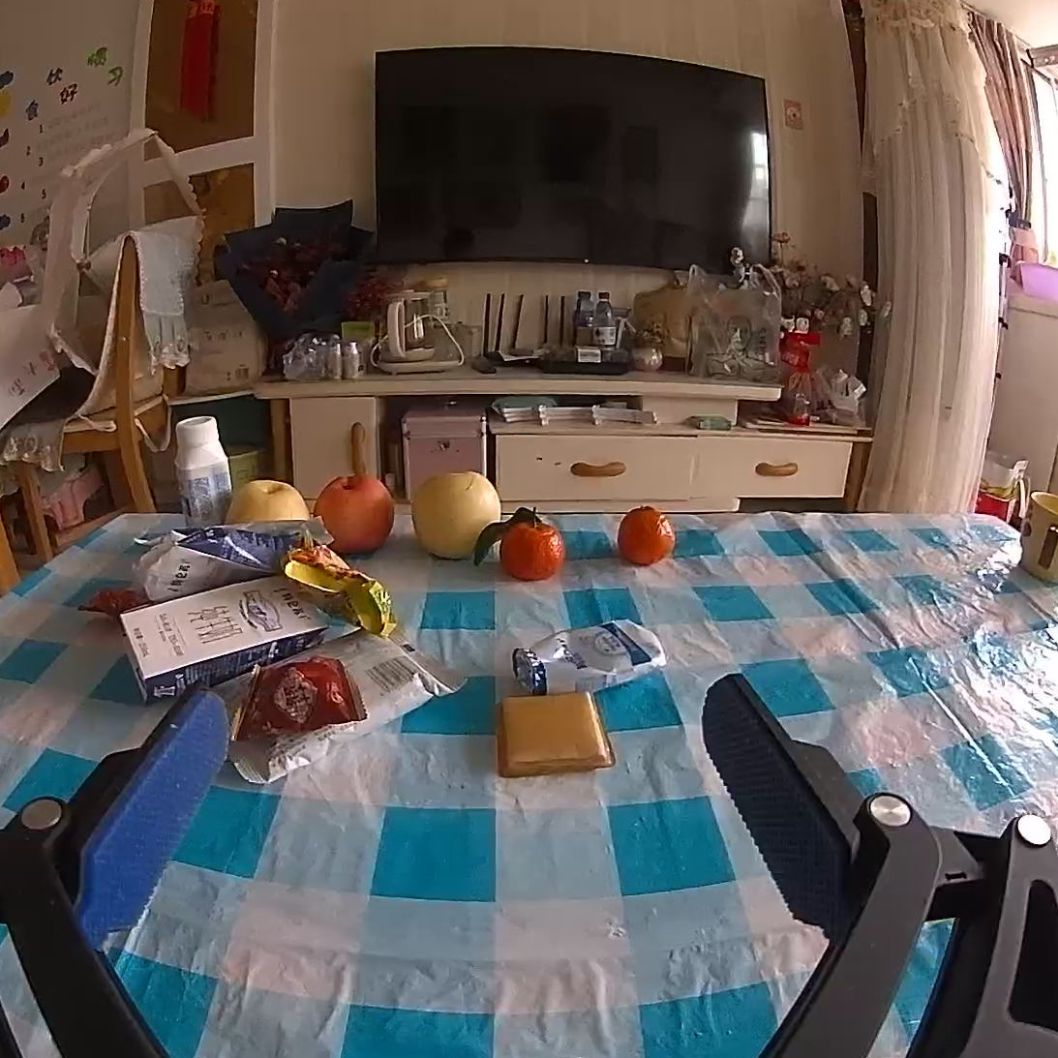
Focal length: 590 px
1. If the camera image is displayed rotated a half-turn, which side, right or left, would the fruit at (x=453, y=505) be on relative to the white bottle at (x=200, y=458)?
left
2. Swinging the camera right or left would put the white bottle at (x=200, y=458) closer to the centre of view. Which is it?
left
